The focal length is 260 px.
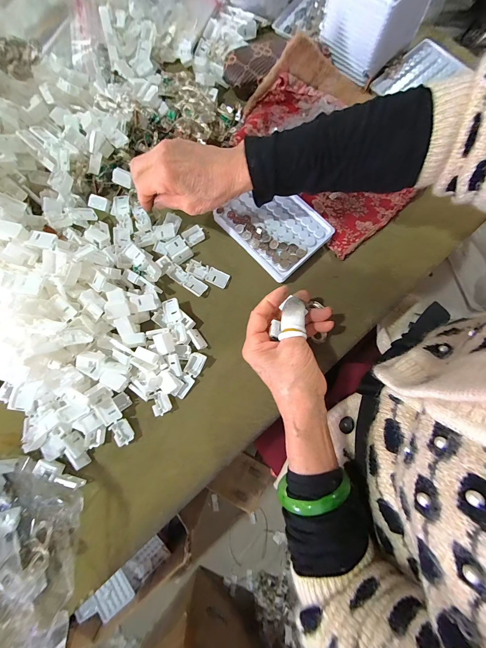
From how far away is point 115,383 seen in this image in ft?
0.939

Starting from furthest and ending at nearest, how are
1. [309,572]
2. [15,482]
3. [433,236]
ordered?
[433,236], [15,482], [309,572]

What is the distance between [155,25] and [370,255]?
1.547 ft

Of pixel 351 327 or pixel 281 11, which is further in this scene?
pixel 281 11

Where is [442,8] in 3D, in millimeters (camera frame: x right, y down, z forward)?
(783, -1237, 1020)

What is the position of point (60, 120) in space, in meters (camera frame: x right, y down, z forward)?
(-0.252, -0.281, 0.360)

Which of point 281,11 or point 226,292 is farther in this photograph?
point 281,11

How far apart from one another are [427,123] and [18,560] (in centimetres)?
54.4

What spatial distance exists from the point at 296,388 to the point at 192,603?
92.4 centimetres

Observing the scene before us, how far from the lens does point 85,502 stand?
287 millimetres

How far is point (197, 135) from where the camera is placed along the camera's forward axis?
345mm

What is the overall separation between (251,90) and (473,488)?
50.6 centimetres

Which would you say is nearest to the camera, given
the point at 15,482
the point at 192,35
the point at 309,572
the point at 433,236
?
the point at 309,572

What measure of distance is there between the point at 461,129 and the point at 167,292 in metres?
0.324

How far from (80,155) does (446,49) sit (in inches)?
22.29

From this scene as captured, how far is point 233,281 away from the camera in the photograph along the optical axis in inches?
13.42

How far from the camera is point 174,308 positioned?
31.8cm

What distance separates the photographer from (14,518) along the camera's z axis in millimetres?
260

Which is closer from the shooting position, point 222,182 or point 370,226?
point 222,182

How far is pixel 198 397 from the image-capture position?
1.025 ft

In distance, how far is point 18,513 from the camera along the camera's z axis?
26.6 centimetres

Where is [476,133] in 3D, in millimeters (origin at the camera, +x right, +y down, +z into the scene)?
(183, -149, 204)

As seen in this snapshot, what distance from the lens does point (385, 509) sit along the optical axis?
251mm
